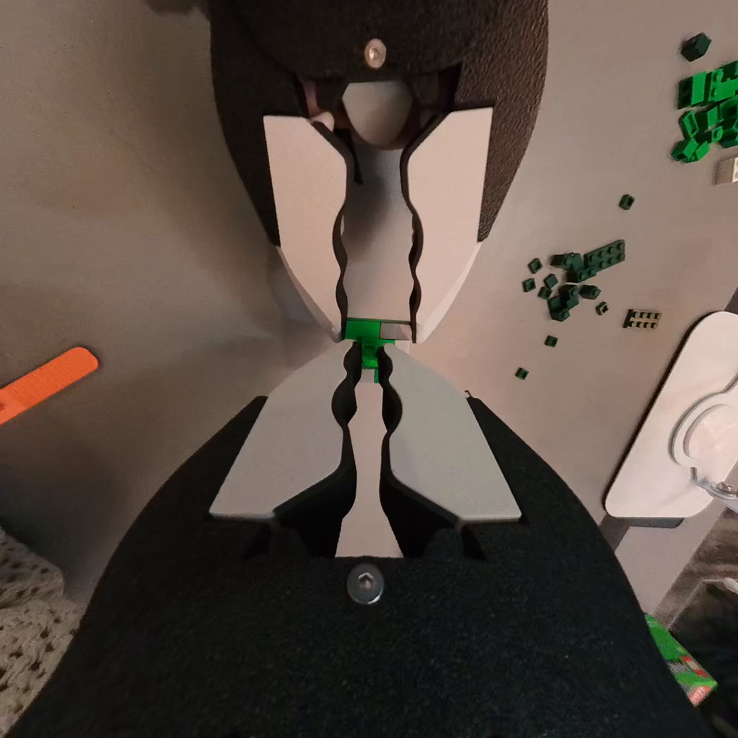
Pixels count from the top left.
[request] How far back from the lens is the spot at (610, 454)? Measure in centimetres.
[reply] Roughly 31.1 cm from the viewpoint.
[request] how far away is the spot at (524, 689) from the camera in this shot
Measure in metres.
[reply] I'd estimate 0.040 m.
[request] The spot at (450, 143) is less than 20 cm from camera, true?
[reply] Yes.
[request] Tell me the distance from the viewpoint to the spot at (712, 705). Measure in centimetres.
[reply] I'd estimate 216.2 cm.
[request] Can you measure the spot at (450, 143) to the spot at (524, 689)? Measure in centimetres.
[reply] Close to 12.8 cm.
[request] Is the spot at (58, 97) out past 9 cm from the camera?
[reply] Yes.
